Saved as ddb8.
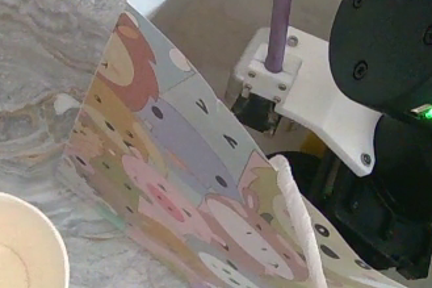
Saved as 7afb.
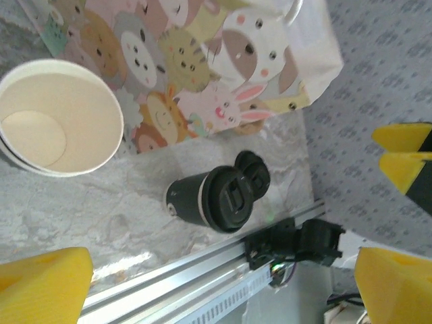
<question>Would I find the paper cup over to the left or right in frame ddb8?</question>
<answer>left</answer>
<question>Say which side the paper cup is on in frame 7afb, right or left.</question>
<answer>left</answer>
